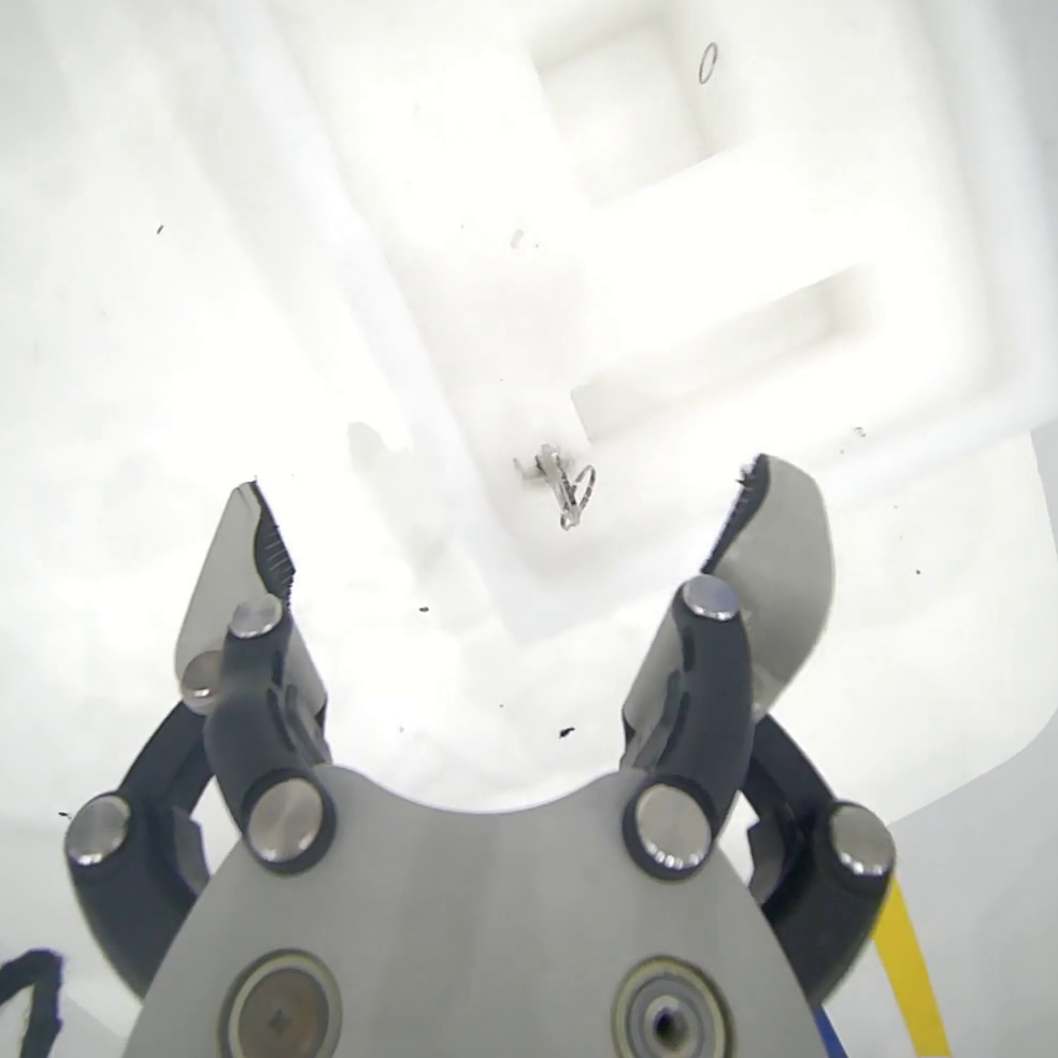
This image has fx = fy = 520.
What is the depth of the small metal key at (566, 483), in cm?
17.6
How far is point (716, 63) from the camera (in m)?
0.141
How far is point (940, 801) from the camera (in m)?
0.252
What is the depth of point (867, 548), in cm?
21.5
